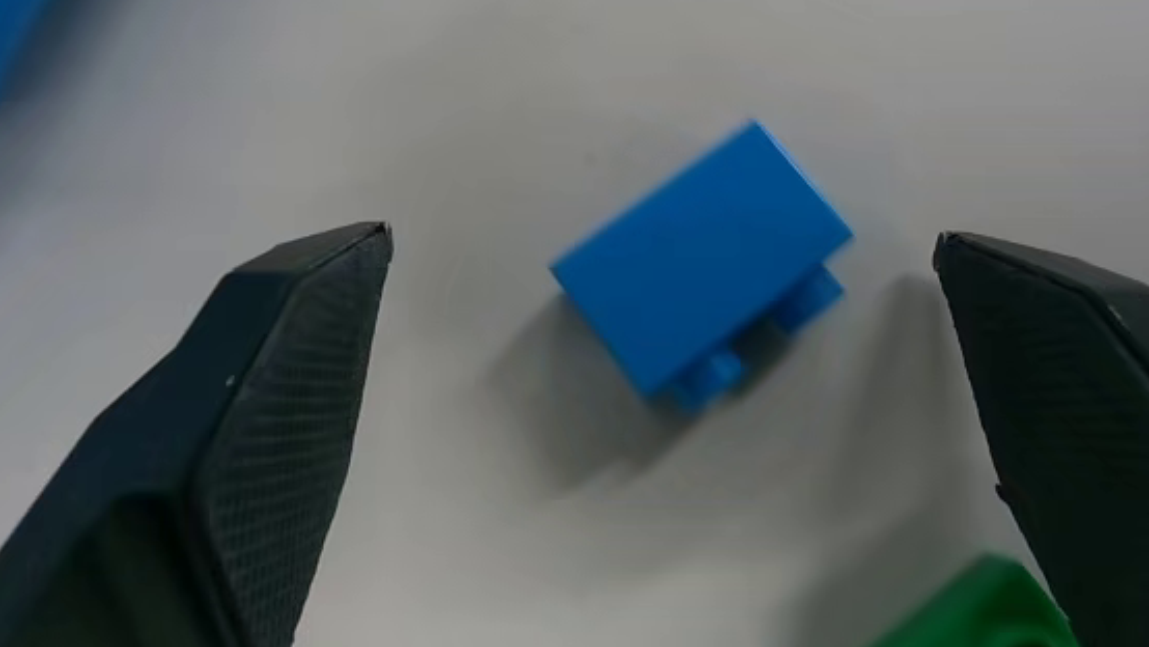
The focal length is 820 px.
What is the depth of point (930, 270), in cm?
10.4
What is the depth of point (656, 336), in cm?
9.2
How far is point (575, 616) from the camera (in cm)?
9.8
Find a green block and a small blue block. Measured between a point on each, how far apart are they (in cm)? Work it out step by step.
Green block: pixel (961, 639), depth ~ 8.7 cm
Small blue block: pixel (702, 260), depth ~ 9.4 cm
Offset across the image ~ 4.9 cm
Depth offset = 9.4 - 8.7 = 0.7 cm
Total distance = sqrt(offset across the image**2 + depth offset**2) = sqrt(4.9**2 + 0.7**2) = 4.9 cm
